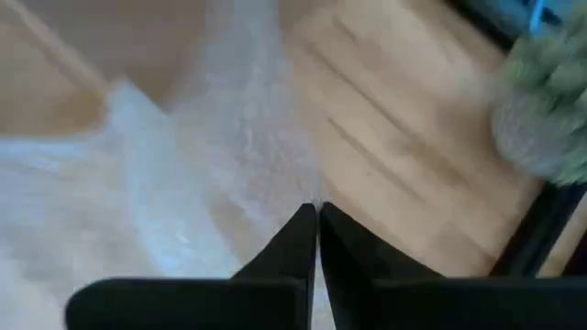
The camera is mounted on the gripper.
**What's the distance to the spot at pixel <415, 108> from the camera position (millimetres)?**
About 288 millimetres from the camera.

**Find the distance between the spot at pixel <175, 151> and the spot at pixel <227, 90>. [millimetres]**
72 millimetres

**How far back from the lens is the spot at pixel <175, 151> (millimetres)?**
Approximately 257 millimetres.

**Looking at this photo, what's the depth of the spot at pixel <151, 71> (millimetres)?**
The spot at pixel <151, 71> sits about 268 millimetres away.

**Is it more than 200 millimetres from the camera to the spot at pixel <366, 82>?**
yes

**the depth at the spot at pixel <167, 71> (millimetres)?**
The depth is 269 millimetres.

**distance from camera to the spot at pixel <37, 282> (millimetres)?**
228 millimetres.

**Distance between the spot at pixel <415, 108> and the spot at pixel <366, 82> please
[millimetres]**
The distance is about 54 millimetres.

